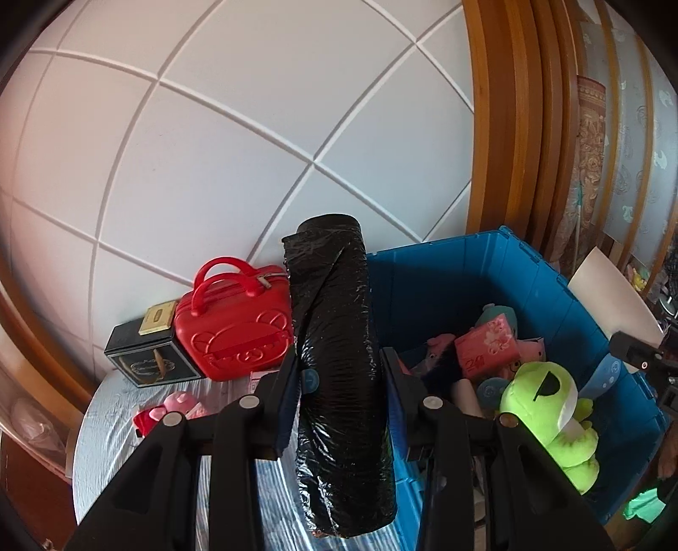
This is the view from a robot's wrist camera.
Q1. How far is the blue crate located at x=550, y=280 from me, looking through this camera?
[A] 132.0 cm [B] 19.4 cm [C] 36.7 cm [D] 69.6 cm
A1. C

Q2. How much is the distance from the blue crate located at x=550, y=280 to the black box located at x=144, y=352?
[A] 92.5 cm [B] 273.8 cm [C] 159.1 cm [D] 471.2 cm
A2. A

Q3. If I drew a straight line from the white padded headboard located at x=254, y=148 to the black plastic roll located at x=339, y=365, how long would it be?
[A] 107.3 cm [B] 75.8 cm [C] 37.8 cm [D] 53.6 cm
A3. D

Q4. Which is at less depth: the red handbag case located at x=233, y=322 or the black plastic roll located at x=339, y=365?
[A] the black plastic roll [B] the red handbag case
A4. A

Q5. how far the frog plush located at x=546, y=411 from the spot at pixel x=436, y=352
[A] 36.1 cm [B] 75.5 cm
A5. A

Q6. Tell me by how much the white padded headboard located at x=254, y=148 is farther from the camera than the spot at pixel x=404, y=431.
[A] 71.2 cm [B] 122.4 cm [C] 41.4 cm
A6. C

